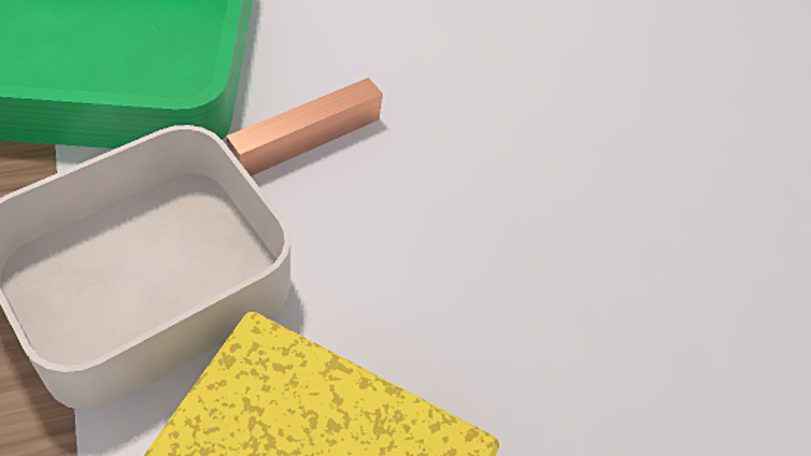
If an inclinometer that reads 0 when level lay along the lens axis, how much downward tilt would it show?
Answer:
around 53°
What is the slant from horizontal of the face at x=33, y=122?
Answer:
around 90°
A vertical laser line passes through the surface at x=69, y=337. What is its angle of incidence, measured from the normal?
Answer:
around 0°
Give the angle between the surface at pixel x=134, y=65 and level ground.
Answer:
around 0°
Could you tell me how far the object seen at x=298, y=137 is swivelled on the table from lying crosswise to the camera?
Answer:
around 36°
